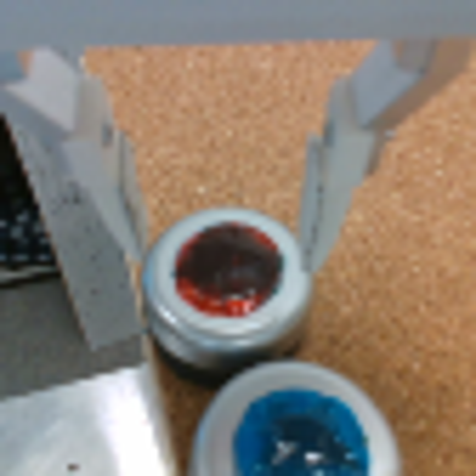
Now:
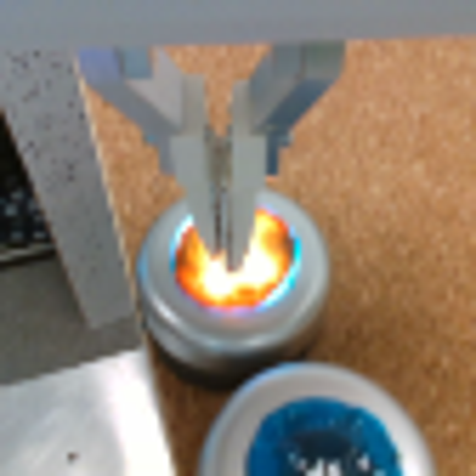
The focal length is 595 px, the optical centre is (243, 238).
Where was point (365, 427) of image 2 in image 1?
[337, 415]
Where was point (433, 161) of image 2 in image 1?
[410, 190]
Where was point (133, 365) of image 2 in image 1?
[133, 382]
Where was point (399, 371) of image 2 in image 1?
[373, 374]
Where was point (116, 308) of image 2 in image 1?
[116, 330]
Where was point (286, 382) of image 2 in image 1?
[270, 376]
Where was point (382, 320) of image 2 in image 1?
[360, 329]
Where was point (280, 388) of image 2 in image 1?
[265, 381]
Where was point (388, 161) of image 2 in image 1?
[370, 189]
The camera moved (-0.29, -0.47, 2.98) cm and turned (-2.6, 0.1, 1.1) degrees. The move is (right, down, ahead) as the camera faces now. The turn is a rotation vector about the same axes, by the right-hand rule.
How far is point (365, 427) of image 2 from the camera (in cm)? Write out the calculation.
In image 1: (337, 415)
Lens distortion: small
Without the rotation = (337, 415) rotated by (2.6, -0.1, -1.1) degrees = (338, 384)
Shift in y = 384 - 427 = -43 px
Pixels from centre = 384 - 238 = 146 px
Depth = (focal length × move down - pixels from centre × move ahead) / shift = (595 × (-0.47) - 146 × 2.98) / (-43) = (-279.65 - 435.08) / (-43) = -714.73 / (-43) = 16.6 cm
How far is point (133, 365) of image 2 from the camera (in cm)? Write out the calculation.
In image 1: (133, 382)
Lens distortion: small
Without the rotation = (133, 382) rotated by (2.6, -0.1, -1.1) degrees = (136, 356)
Shift in y = 356 - 365 = -9 px, too small to triangulate
Depth ≈ 68.1 cm
